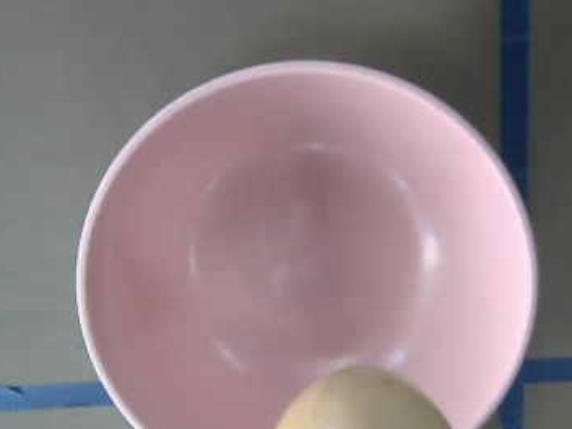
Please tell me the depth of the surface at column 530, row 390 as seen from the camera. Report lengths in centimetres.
Around 27.9 cm.
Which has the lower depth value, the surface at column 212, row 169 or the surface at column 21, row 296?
The surface at column 212, row 169.
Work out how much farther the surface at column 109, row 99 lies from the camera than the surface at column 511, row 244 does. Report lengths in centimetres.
Around 4.4 cm deeper.
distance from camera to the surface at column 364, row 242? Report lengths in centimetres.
It's roughly 26.1 cm from the lens.
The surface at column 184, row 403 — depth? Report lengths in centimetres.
Approximately 24.3 cm.
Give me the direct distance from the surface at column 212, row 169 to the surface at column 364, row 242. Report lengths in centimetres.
That's roughly 5.9 cm.
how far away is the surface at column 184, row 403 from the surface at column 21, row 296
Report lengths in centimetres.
Around 8.1 cm.
